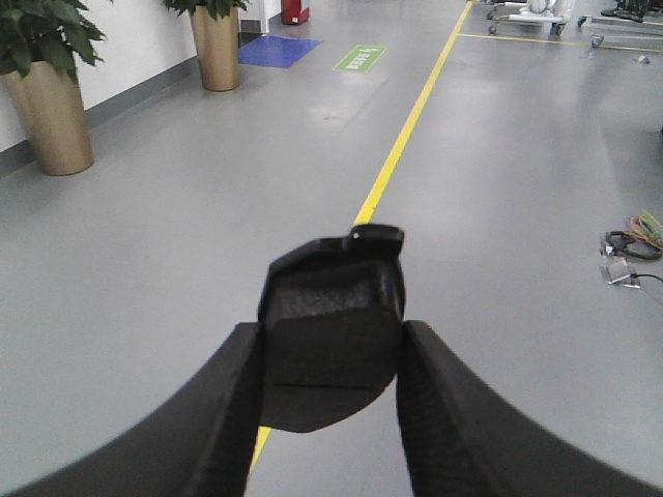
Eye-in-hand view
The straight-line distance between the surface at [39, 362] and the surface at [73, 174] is 1.23 m.
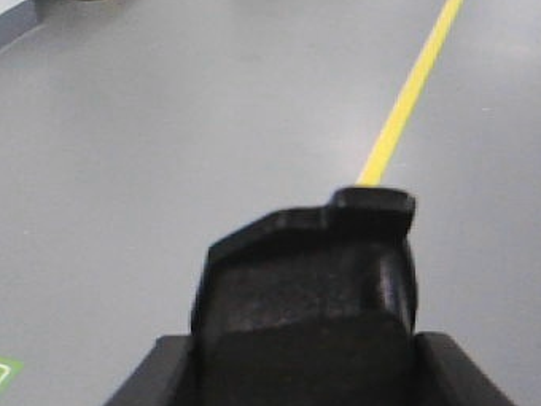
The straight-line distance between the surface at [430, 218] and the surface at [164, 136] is 0.83 m.
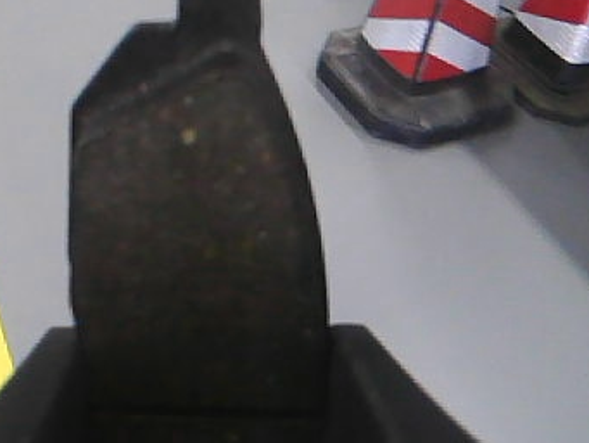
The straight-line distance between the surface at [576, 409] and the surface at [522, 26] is 0.97 m.
